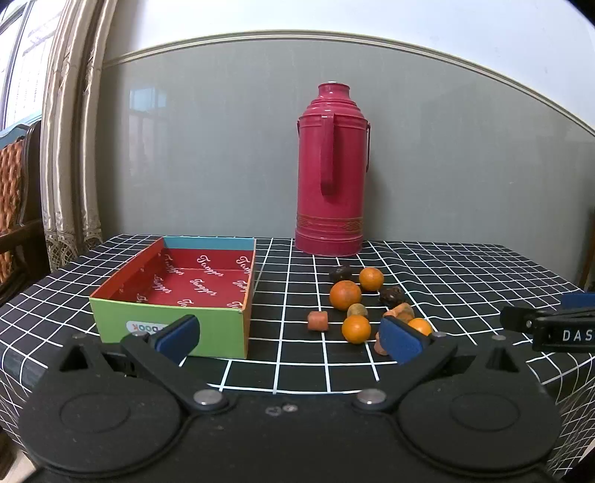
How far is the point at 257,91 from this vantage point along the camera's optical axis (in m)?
0.60

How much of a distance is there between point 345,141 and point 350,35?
0.36m

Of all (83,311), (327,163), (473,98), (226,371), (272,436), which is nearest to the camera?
(272,436)

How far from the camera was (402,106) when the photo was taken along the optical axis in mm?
597

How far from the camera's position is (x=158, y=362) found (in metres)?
0.07

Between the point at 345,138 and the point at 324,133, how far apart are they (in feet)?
0.18

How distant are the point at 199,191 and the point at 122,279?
0.42 m

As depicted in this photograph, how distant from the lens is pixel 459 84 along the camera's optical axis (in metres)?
0.56

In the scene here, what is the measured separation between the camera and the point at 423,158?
0.63 m

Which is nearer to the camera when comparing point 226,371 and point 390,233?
point 226,371

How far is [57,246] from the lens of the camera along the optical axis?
54.6 centimetres

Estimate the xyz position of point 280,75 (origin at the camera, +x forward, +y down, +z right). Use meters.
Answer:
(0.587, -0.436, -0.026)

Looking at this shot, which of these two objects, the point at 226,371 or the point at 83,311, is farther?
the point at 83,311

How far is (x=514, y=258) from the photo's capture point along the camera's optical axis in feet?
1.85

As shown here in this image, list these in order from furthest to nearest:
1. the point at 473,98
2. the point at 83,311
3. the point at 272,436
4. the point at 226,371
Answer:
the point at 473,98 > the point at 83,311 > the point at 226,371 > the point at 272,436

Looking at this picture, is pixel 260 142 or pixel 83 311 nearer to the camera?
pixel 83 311

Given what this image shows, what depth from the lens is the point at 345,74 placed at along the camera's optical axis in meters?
0.58

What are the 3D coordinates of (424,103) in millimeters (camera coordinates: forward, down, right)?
(590, -390, 348)

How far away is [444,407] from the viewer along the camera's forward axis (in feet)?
0.16

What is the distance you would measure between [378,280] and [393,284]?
0.05 meters

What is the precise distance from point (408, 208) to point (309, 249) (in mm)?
305

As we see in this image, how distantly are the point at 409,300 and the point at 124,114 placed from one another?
0.83m

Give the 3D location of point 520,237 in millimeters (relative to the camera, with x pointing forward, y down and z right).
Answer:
(678, -46, 751)
